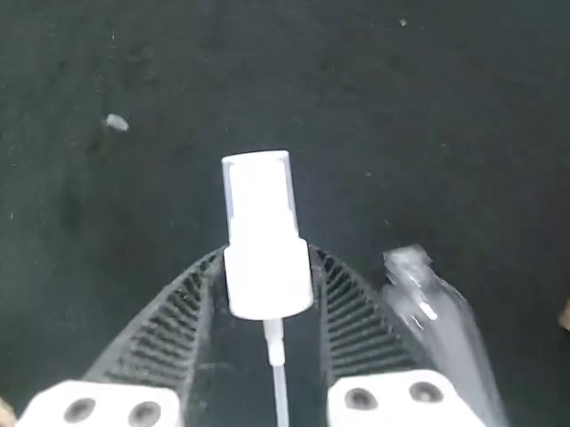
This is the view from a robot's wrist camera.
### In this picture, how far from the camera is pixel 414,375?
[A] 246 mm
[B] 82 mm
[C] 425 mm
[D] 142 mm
B

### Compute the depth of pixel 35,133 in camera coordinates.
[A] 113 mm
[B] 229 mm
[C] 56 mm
B

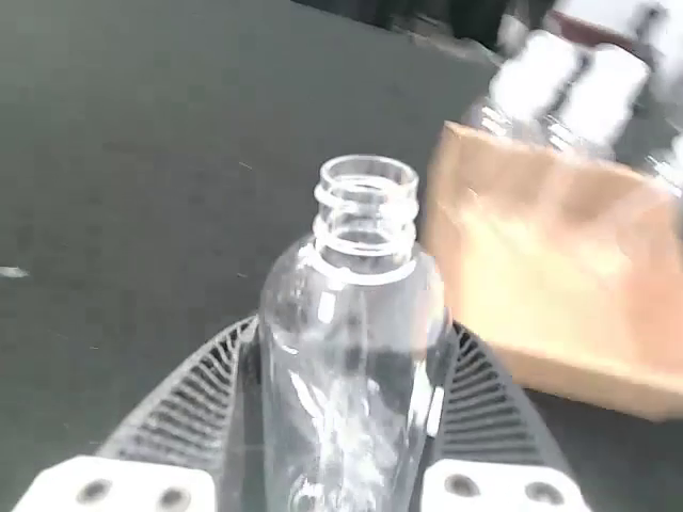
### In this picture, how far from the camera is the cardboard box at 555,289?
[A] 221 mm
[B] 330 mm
B

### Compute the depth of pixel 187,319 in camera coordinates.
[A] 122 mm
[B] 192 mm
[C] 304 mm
C

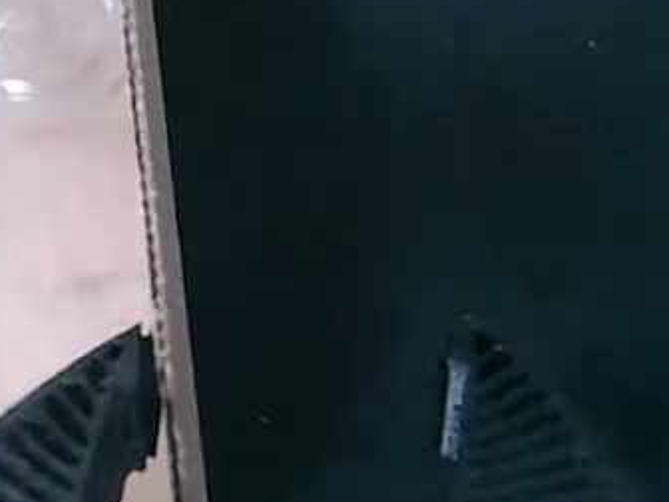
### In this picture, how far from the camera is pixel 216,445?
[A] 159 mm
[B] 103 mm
A

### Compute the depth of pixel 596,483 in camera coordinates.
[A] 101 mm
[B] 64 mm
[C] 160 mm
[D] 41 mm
A

